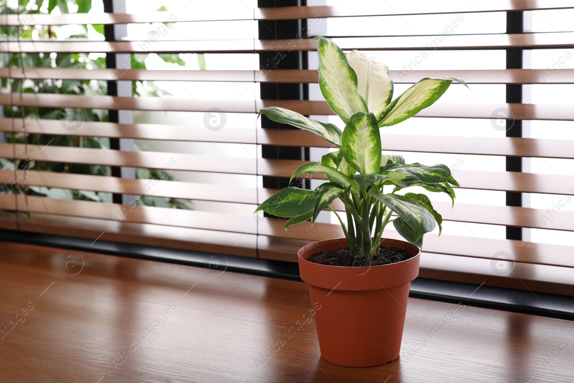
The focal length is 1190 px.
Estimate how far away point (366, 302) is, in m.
1.245
